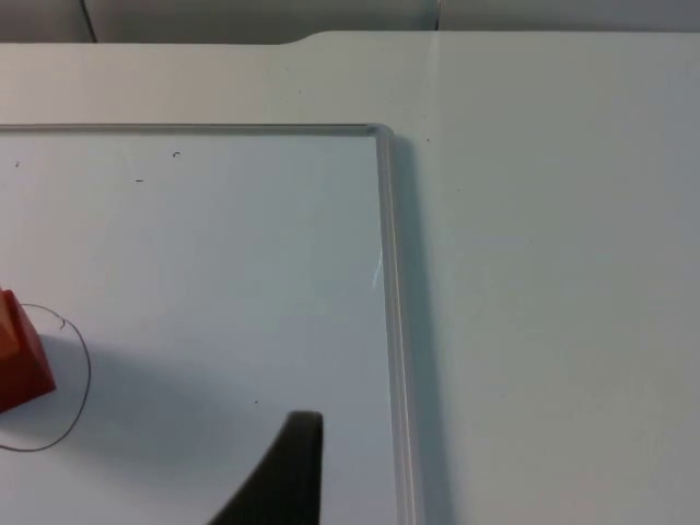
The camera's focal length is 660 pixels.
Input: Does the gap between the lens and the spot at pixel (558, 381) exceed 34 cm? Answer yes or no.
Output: yes
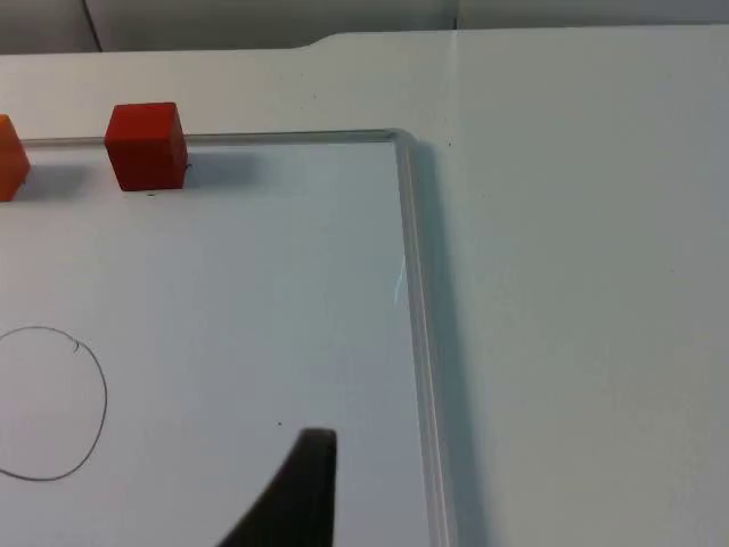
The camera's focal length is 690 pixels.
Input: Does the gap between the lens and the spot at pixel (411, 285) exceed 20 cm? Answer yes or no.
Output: yes
